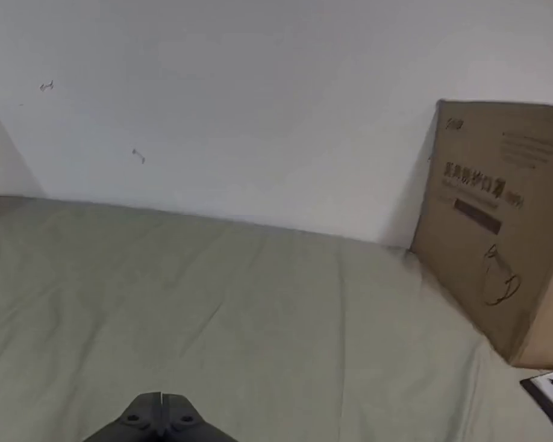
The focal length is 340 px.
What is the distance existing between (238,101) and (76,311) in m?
0.752

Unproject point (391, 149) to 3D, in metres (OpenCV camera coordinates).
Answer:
(0.372, -0.223, 1.059)

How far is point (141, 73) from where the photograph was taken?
92.2 cm

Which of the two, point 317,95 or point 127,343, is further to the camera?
point 317,95

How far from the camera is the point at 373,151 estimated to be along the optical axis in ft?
3.469

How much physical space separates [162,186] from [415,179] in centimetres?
81.8

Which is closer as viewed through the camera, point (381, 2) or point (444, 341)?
point (444, 341)

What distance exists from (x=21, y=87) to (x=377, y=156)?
1.180 meters

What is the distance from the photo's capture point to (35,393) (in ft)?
0.915

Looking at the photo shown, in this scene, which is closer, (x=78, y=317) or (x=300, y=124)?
(x=78, y=317)

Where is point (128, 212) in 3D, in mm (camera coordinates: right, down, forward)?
(-433, -29, 943)

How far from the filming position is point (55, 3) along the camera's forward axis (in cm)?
80.9

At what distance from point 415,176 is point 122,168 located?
0.940 metres

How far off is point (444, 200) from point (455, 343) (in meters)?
0.488

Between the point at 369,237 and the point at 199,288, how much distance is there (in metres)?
0.698

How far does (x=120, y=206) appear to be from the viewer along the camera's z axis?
3.280ft

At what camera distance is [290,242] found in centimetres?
94.9

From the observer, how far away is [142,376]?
361 millimetres

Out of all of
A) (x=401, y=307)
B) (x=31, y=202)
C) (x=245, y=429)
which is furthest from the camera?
(x=31, y=202)

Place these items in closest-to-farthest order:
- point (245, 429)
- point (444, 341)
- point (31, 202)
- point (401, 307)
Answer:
point (245, 429) → point (444, 341) → point (401, 307) → point (31, 202)

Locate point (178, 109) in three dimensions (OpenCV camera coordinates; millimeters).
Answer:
(-274, -339, 966)

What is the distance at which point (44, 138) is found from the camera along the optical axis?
0.933 m

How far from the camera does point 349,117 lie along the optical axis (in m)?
1.021
